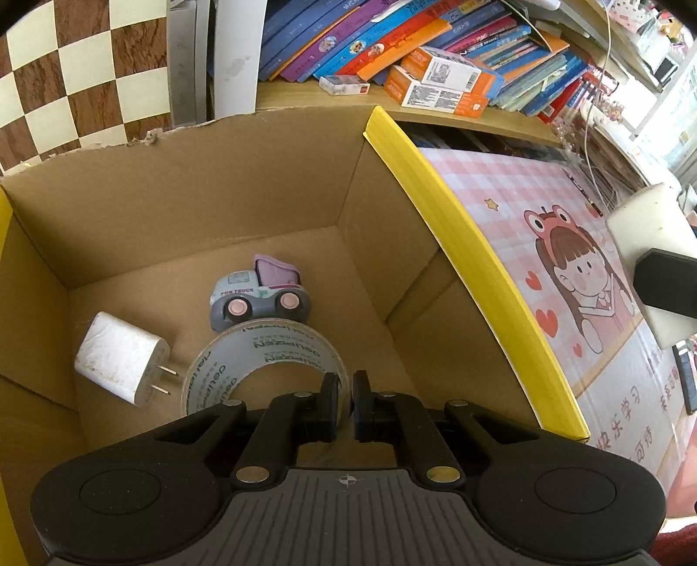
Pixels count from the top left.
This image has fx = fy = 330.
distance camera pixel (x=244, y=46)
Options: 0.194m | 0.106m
0.194m
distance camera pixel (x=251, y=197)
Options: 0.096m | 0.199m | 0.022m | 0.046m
0.199m
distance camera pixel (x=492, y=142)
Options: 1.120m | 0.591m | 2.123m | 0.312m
0.591m
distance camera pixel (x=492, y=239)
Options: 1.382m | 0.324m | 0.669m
0.324m
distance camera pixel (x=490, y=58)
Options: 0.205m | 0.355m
0.355m
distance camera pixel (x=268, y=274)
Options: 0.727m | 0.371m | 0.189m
0.189m
